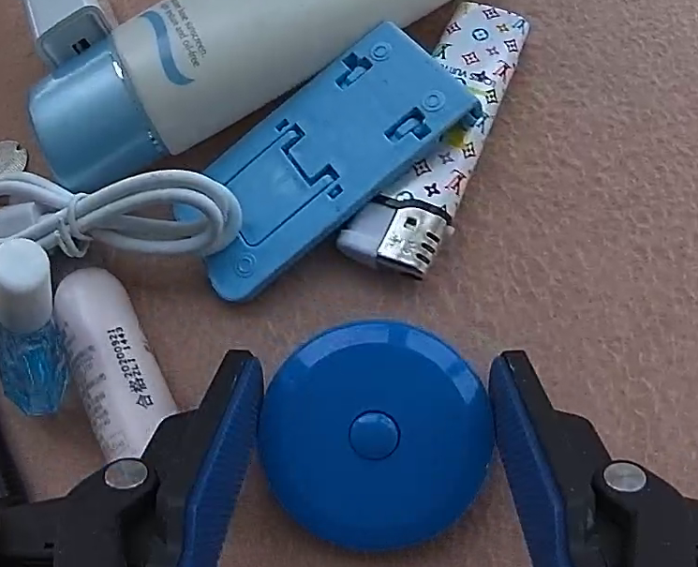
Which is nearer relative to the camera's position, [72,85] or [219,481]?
[219,481]

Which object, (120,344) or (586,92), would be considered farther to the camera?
(586,92)

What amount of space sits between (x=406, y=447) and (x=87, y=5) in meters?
0.138

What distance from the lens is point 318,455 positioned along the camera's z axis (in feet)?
0.372

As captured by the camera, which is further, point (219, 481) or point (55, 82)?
point (55, 82)

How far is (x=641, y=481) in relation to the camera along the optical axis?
2.93 inches

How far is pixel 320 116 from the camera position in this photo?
5.46 inches

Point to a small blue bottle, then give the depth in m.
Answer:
(25, 334), 0.111 m

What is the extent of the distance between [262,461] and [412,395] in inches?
1.38

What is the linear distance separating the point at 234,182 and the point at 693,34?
149 millimetres

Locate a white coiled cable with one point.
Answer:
(100,216)

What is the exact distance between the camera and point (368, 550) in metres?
0.115

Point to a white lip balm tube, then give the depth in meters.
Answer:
[114,362], 0.121 meters

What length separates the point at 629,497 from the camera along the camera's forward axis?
0.072 metres

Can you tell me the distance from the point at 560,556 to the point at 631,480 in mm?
17

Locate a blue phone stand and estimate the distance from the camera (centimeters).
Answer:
(344, 151), 13.5 centimeters

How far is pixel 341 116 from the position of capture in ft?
0.450

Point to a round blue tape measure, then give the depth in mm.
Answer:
(377,437), 111 mm

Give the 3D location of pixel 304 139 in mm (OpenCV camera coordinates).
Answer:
(-11, -35, 139)

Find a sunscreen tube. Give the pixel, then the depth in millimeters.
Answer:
(269, 34), 134 millimeters

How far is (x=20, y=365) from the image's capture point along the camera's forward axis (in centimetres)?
11.7

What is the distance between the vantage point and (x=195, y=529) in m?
0.073

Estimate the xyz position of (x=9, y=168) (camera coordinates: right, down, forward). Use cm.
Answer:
(-10.8, -3.3, 15.9)
